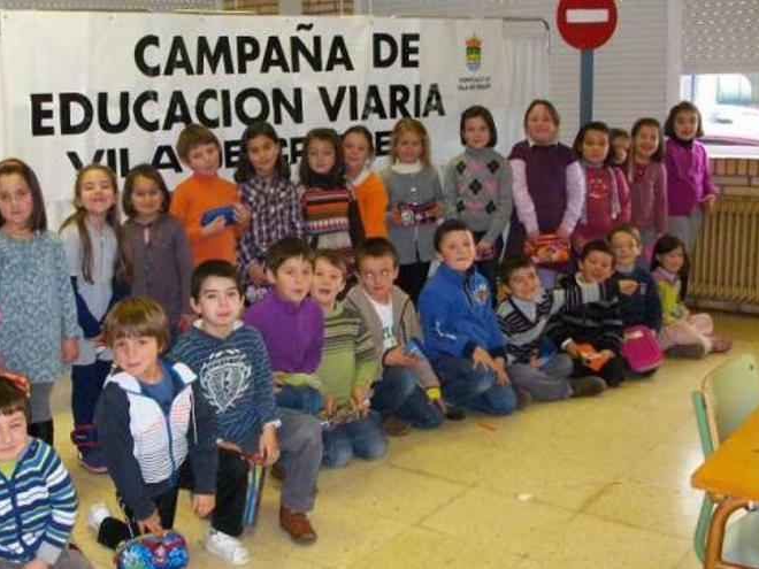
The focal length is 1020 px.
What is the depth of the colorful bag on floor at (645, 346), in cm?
543.4
